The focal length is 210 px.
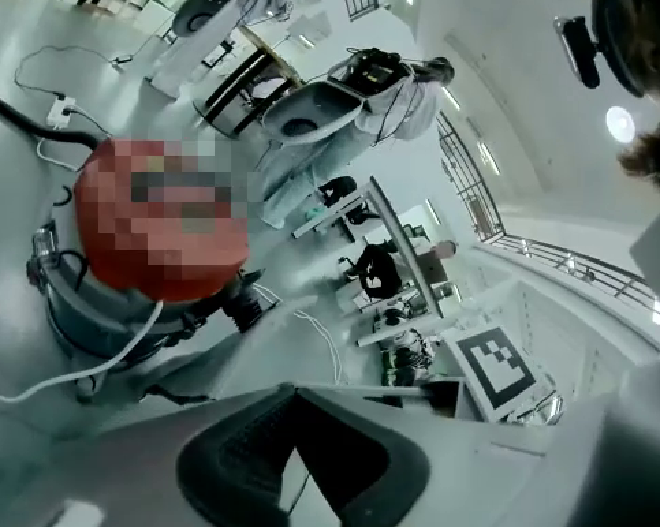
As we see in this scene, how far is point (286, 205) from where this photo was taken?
1.34 meters

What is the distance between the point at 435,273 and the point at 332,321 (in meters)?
1.01

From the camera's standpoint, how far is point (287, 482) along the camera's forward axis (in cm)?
48.1

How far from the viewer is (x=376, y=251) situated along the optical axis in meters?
2.35

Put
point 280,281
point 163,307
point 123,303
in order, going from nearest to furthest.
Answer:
point 123,303, point 163,307, point 280,281

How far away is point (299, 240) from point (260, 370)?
1217 millimetres

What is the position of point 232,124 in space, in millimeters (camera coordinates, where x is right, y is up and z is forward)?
(-922, 1455, 1788)

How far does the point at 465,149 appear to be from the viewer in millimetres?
4621

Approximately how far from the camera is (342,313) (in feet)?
5.93

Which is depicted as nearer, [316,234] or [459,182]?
[316,234]

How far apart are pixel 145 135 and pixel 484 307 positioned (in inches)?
170.19

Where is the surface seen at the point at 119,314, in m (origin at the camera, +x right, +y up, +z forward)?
(-0.227, -0.050, 0.150)

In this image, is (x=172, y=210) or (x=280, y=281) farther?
(x=280, y=281)

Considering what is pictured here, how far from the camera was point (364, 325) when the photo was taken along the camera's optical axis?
88.81 inches

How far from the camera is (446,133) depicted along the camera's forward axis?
182.32 inches

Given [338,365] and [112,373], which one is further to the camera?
[338,365]

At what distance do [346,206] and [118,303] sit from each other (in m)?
2.23

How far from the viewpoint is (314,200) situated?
3047 mm

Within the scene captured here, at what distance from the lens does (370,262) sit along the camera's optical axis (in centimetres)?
247.2

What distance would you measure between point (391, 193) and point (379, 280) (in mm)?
2025

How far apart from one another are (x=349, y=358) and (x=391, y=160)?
3414 millimetres

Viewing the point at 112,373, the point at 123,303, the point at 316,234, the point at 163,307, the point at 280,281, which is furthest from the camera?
the point at 316,234

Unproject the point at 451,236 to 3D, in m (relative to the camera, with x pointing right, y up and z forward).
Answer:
(3.383, 0.788, 5.539)
